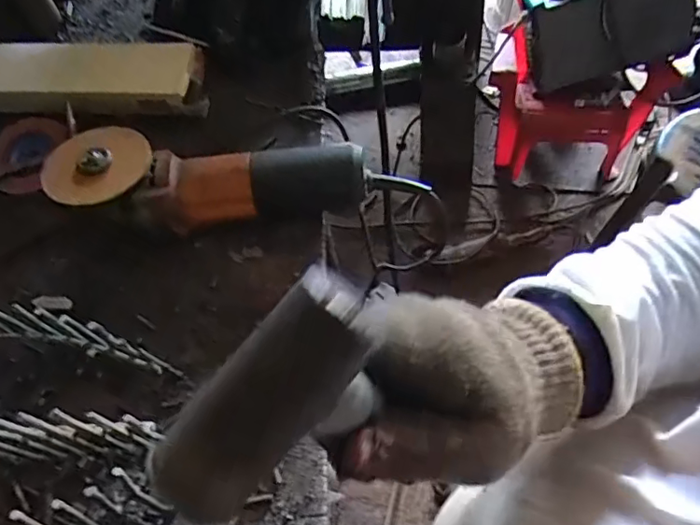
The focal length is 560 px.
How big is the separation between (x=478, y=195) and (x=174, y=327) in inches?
49.78

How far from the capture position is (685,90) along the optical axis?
1.479 meters

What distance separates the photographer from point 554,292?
11.62 inches

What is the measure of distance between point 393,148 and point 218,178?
1.279m

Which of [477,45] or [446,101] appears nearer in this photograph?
[446,101]

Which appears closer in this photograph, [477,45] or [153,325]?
[153,325]

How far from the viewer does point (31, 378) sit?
489 millimetres

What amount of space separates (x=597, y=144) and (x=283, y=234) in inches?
49.83

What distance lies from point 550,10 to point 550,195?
498 millimetres

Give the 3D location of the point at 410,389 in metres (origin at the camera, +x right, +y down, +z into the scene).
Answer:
(0.023, 0.048, 0.213)

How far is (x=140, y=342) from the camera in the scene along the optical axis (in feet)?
1.652

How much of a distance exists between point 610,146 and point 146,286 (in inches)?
54.93

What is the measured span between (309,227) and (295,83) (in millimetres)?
182

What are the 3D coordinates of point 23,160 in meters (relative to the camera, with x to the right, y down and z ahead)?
(-0.350, -0.110, 0.600)

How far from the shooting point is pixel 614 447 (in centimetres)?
29.0

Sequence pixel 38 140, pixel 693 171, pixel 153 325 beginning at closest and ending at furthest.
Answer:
pixel 153 325 → pixel 38 140 → pixel 693 171

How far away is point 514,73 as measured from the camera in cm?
146.8

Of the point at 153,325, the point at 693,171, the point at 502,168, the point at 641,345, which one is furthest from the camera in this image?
the point at 502,168

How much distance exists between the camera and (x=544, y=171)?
5.196 feet

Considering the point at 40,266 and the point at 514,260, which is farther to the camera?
the point at 514,260

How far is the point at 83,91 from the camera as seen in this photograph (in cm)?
63.9

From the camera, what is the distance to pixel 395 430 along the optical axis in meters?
0.204

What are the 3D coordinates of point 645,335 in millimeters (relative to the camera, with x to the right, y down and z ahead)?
(153, 38, 290)
